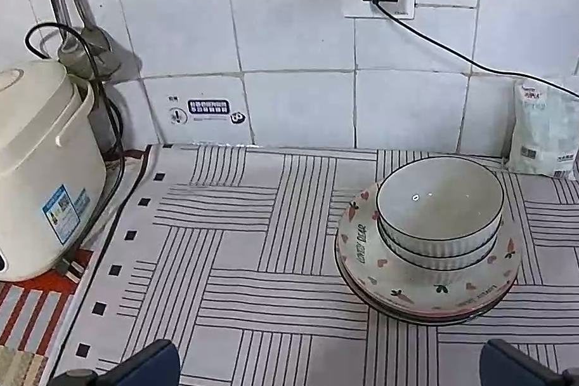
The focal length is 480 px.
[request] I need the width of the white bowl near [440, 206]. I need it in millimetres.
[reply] It measures about 118 millimetres.
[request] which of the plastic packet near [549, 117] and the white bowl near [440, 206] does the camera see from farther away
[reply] The plastic packet is more distant.
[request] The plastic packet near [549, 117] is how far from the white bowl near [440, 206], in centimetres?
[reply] Around 25.1 centimetres, point to point.
